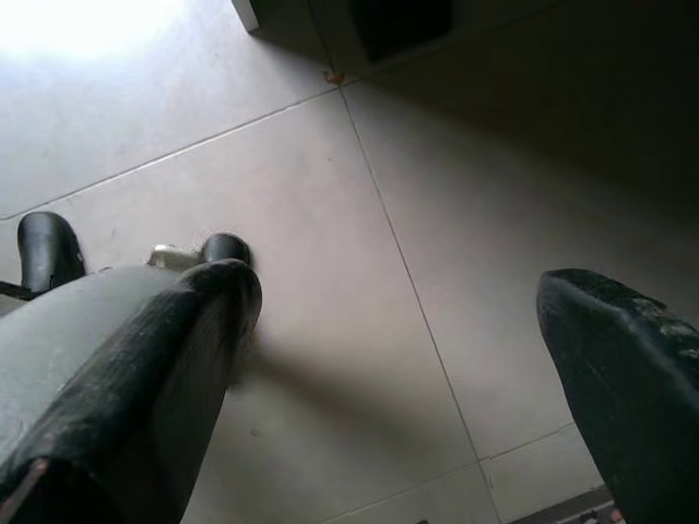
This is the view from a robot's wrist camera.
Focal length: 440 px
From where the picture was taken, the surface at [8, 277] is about 24 in away.
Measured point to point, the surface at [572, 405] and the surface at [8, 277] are 29 in apart.
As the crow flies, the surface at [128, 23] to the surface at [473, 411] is 29 in.
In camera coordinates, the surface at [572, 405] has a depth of 3 in.
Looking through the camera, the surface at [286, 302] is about 25 in away.
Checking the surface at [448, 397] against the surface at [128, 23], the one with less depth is the surface at [128, 23].
